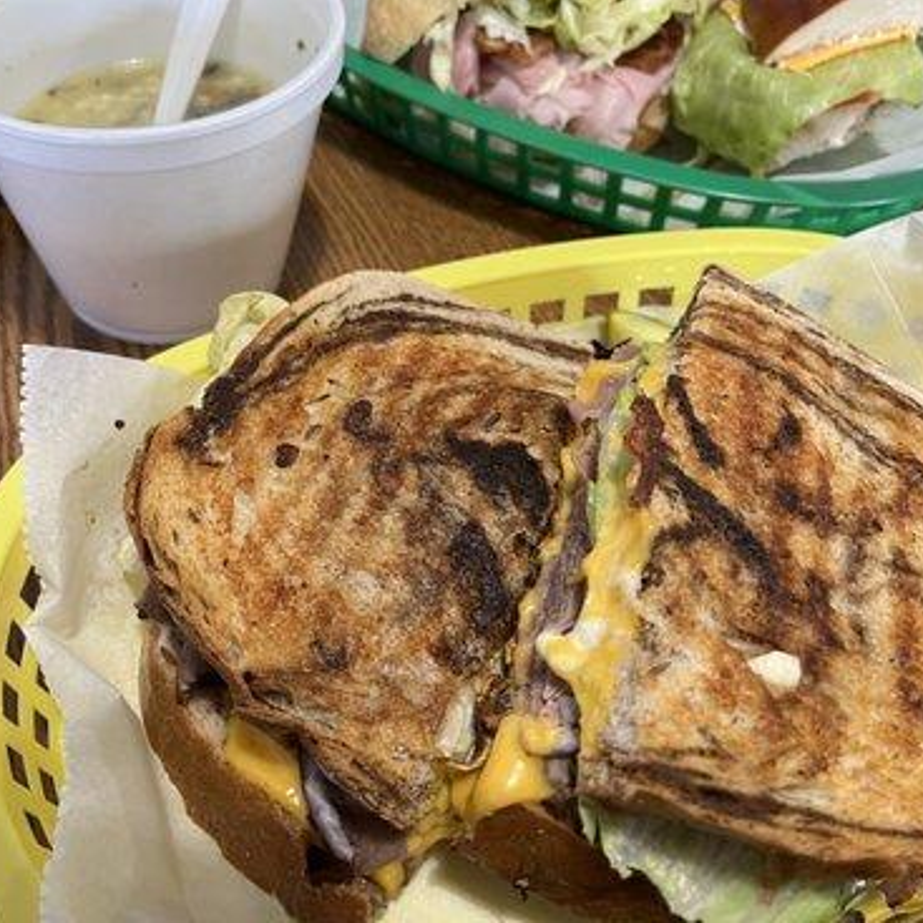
In the real world, how long is the grilled sandwich half seen at (348, 582)? Tell me briefly. Answer: Estimated 117 mm.
Which is the closer of the two, the sliced ham seen at (562, 81) or the grilled sandwich half seen at (348, 582)? Tell me briefly. Answer: The nearer one is the grilled sandwich half.
